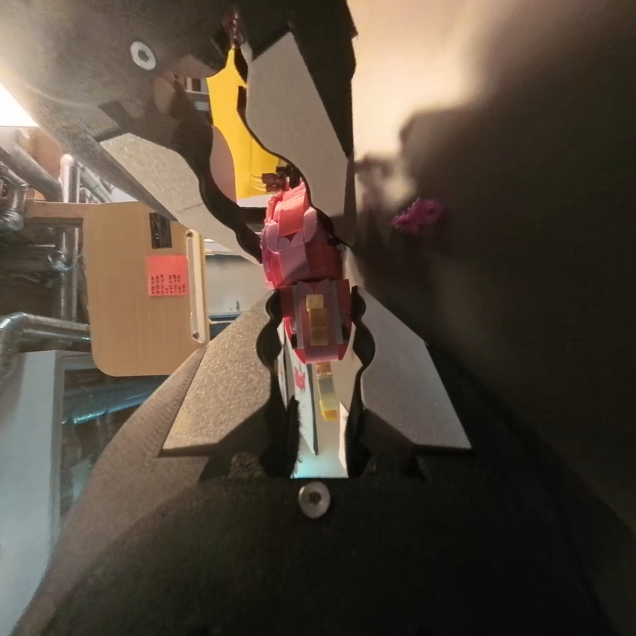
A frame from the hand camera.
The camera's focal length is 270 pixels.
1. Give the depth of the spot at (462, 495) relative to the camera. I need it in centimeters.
5.5 cm.
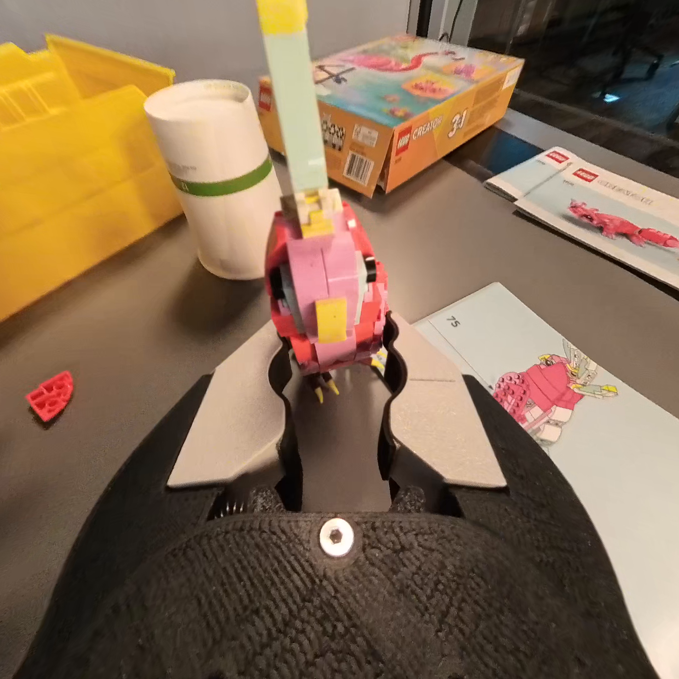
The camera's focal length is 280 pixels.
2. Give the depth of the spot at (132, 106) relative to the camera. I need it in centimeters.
20.9 cm.
